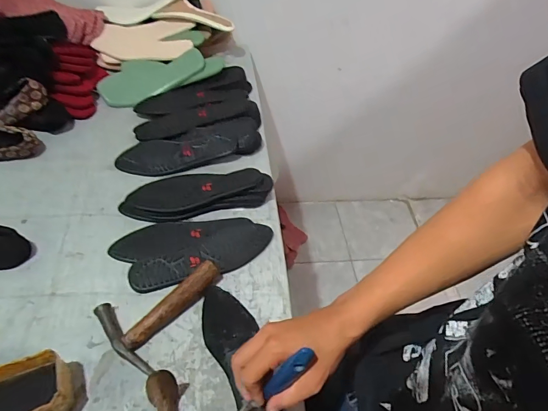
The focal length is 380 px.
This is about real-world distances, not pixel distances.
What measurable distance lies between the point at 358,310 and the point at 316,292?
40.53 inches

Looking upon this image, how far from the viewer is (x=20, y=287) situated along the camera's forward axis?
592 mm

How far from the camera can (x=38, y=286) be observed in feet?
1.95

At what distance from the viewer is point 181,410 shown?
0.51 m

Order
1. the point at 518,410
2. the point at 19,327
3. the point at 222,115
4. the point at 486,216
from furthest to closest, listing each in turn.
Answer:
the point at 222,115 → the point at 19,327 → the point at 486,216 → the point at 518,410

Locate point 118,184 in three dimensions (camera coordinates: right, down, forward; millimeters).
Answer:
(-297, -39, 728)

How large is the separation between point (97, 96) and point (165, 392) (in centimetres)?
68.0

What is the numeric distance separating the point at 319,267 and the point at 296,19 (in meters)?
1.00

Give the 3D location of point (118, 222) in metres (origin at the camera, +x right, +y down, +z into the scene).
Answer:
(-0.278, 0.030, 0.684)

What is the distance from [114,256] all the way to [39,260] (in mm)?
118

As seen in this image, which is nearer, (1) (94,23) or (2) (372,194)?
(1) (94,23)

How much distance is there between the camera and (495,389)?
262 mm

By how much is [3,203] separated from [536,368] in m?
0.78

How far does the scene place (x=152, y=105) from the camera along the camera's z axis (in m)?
0.88

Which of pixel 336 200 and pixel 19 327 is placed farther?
pixel 336 200

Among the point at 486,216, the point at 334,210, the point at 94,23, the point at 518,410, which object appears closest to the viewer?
the point at 518,410

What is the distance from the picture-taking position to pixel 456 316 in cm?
35.5

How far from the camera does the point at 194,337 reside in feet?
1.87

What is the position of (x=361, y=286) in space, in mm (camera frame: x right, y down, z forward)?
(99, 92, 433)

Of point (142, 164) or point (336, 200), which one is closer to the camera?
point (142, 164)

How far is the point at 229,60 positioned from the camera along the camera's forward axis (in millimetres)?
1032

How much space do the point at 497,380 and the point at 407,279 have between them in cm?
14.2

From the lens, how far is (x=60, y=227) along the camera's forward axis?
662mm
